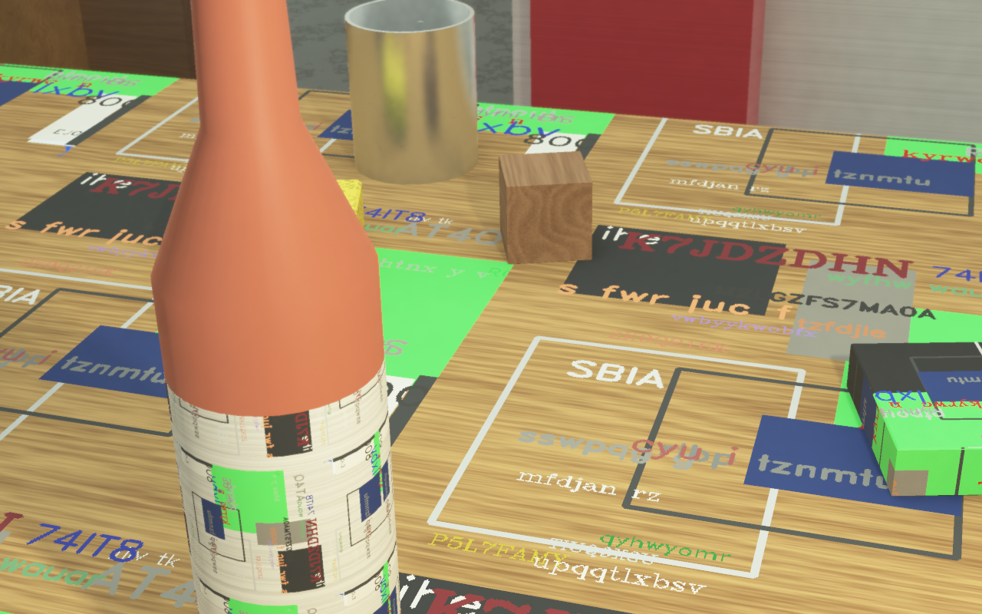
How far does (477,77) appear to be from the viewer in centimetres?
321.8

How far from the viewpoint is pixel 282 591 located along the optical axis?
1.656 feet

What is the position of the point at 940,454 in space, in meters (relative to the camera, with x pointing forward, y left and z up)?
(0.672, -0.208, -0.068)

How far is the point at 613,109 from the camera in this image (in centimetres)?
208.8

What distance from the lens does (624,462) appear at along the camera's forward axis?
715mm

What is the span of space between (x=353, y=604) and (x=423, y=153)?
0.55 metres

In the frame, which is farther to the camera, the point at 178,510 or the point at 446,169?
the point at 446,169

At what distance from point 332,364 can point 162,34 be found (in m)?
1.93

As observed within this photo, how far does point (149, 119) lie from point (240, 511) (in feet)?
2.43

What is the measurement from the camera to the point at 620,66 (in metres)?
2.06

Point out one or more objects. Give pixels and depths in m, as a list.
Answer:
- block (545, 207): 0.902 m

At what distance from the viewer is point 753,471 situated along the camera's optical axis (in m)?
0.70

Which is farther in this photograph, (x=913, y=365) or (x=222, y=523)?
(x=913, y=365)

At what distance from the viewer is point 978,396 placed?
2.333 feet

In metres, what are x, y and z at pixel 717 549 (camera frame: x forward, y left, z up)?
(0.650, -0.101, -0.108)

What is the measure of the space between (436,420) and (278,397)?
0.944 feet

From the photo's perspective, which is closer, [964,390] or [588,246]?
[964,390]

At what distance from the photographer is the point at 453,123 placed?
1.03 m
